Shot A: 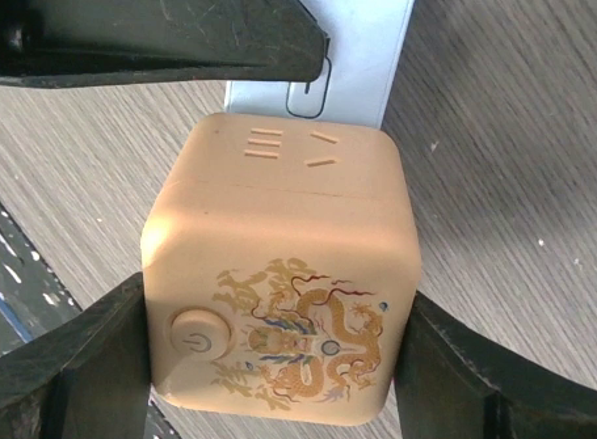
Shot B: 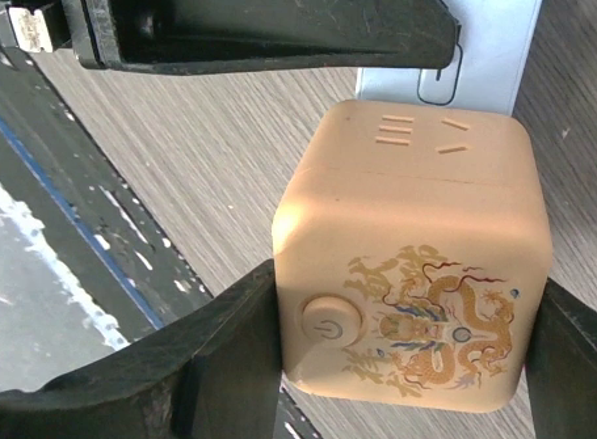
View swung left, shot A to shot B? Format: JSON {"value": "yes"}
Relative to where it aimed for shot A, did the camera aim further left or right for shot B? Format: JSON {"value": "left"}
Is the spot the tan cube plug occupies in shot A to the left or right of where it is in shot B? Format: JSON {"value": "left"}
